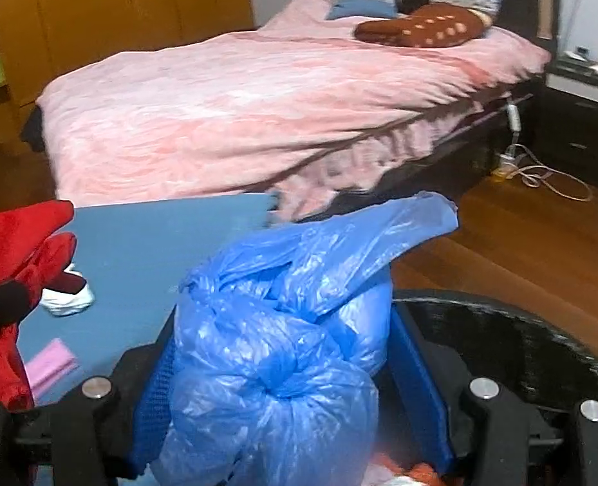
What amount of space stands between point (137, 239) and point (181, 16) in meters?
3.138

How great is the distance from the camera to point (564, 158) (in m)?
1.407

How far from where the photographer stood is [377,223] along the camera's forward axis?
0.117 meters

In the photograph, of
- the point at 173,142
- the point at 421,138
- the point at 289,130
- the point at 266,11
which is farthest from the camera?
the point at 266,11

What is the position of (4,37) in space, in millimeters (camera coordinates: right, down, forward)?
(-2201, -1486, 2021)

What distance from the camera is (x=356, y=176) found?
0.996 metres

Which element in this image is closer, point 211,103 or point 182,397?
point 182,397

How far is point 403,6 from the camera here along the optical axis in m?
1.921

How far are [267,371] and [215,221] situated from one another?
0.439 metres

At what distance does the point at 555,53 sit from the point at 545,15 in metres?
0.192

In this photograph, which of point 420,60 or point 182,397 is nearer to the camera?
point 182,397

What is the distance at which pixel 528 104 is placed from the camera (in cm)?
141.9

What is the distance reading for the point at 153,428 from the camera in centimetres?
7.6

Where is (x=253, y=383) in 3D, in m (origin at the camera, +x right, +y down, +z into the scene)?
(-0.011, 0.034, 0.091)

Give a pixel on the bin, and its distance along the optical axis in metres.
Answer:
[533,341], 0.308 metres

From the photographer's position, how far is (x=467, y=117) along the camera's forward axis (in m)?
1.217

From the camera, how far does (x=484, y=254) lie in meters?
1.128

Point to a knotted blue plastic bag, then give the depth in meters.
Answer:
(282,354), 0.095 meters

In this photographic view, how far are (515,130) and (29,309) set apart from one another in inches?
64.33
